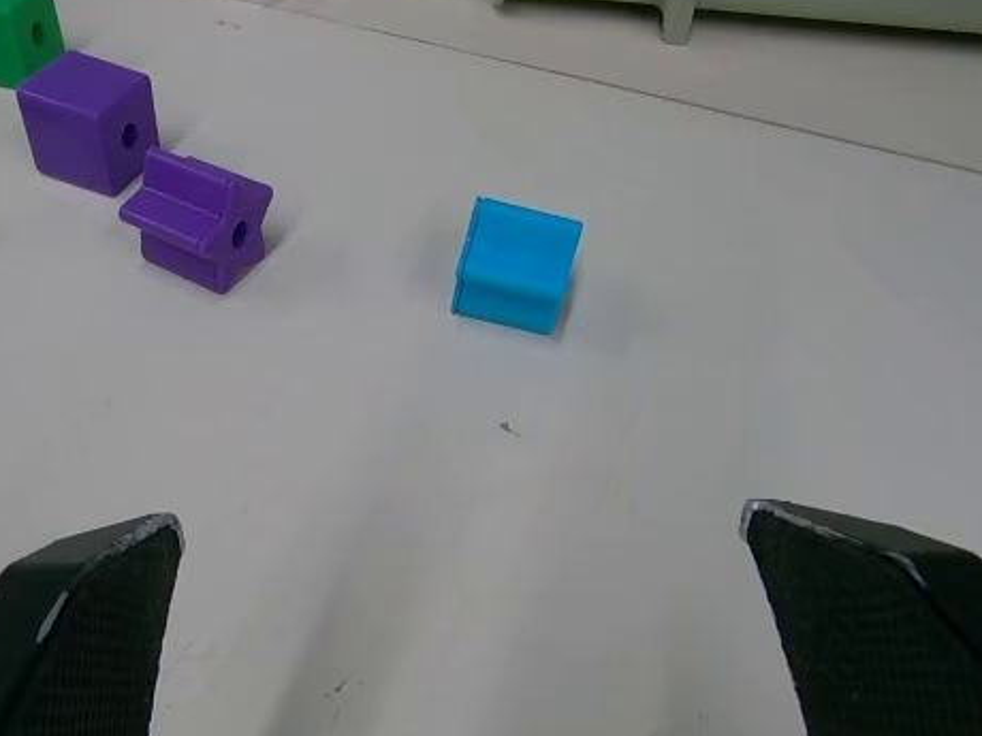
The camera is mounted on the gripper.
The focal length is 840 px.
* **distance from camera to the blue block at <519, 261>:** 0.215 m
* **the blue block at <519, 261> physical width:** 0.029 m
